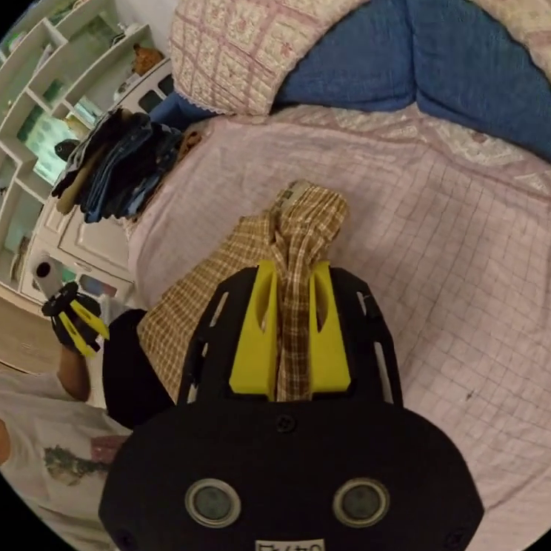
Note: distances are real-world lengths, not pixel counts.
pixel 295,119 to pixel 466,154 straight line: 0.411 meters
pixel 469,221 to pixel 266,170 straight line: 0.382 meters
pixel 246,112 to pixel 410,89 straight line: 0.505 meters
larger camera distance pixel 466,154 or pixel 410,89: pixel 410,89
